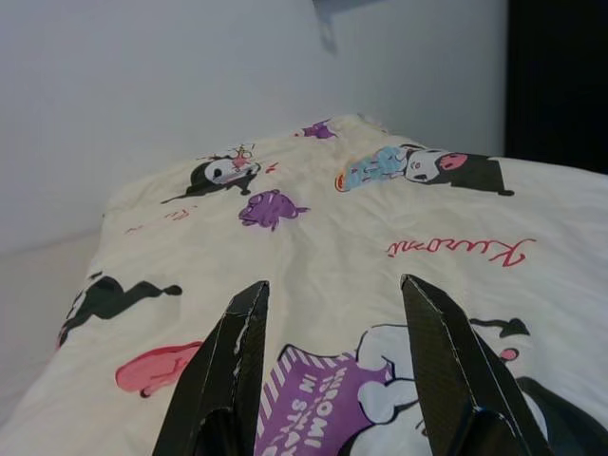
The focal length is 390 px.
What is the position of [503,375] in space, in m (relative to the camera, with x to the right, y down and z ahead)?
(0.038, 0.028, 0.074)

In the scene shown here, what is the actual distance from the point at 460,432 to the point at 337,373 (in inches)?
7.57

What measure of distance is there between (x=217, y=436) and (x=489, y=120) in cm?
117.5

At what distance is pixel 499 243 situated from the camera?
1.235 ft

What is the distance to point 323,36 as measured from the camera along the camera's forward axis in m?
0.854

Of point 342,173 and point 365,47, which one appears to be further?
point 365,47

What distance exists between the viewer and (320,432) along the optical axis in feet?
0.724

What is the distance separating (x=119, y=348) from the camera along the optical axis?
0.380 meters

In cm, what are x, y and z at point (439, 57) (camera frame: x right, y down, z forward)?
(32.4, -41.6, 94.8)

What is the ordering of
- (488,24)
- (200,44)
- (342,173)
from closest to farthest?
(342,173) < (200,44) < (488,24)

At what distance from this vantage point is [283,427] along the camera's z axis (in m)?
0.230

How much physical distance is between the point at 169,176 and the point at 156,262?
34.3cm

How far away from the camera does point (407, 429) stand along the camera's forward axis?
0.216 metres

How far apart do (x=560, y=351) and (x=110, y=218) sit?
0.750m

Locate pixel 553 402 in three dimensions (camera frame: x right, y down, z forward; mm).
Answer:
(133, 95, 210)

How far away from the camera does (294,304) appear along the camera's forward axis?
353 mm

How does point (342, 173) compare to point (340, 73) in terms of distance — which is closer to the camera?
point (342, 173)

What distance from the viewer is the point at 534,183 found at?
0.461m

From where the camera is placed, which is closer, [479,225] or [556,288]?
[556,288]

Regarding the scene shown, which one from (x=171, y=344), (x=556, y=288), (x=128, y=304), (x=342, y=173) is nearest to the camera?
(x=556, y=288)

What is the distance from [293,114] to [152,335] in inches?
25.07

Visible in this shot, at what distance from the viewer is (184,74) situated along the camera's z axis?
2.618 feet

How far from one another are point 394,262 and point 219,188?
45.7 centimetres
